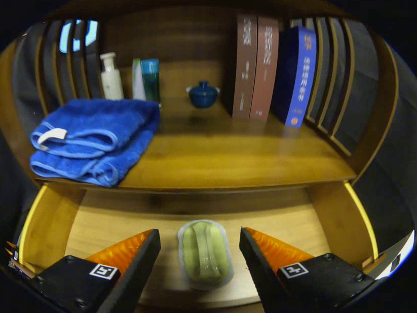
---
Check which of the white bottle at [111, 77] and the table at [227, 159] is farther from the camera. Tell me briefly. The white bottle, it's more distant.
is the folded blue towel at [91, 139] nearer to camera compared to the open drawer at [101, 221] yes
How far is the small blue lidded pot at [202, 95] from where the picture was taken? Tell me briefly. Looks like 31.8 cm.
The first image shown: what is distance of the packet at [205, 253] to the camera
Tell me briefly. I'd estimate 17.9 cm.
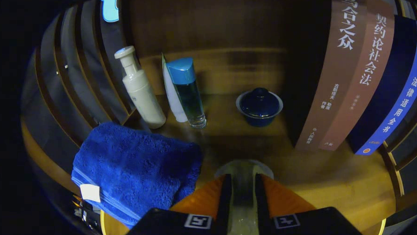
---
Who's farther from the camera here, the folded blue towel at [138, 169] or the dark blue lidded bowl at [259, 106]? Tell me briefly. I think the dark blue lidded bowl.
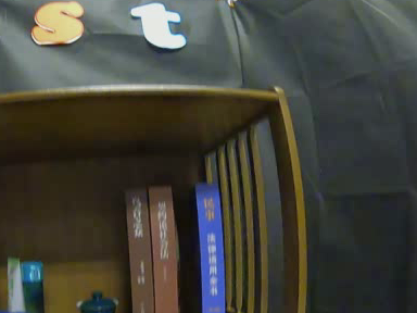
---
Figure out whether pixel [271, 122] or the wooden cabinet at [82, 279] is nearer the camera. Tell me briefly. That would be pixel [271, 122].
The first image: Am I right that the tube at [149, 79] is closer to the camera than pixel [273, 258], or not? no
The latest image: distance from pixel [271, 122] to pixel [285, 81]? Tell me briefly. Close to 79.9 cm.
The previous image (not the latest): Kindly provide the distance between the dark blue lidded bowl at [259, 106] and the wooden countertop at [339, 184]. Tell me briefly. approx 18.2 cm
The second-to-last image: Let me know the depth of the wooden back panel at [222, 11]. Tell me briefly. It's roughly 20.1 cm from the lens.
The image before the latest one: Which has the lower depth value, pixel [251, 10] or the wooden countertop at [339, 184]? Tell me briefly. That's the wooden countertop at [339, 184].
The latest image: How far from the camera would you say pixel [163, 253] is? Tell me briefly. About 52.5 cm.
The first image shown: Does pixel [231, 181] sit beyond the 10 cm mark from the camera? yes
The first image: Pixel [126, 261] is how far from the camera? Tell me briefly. About 7.4 cm.
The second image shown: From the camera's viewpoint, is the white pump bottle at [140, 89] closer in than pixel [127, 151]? no
